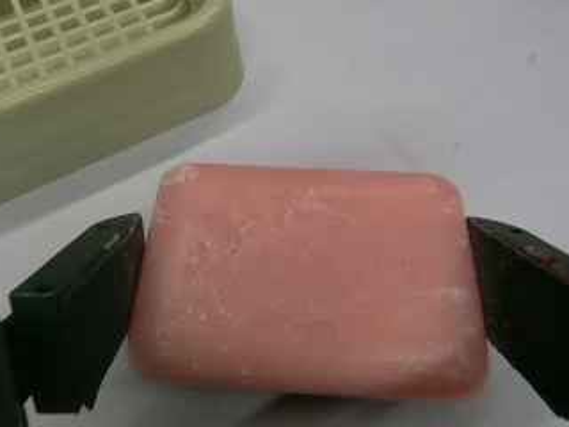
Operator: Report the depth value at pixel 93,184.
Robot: 12.5cm
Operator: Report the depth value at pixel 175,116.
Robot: 13.1cm
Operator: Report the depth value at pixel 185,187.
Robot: 8.5cm
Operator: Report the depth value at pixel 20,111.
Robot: 10.1cm
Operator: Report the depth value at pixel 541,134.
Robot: 13.8cm
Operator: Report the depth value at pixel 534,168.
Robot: 13.2cm
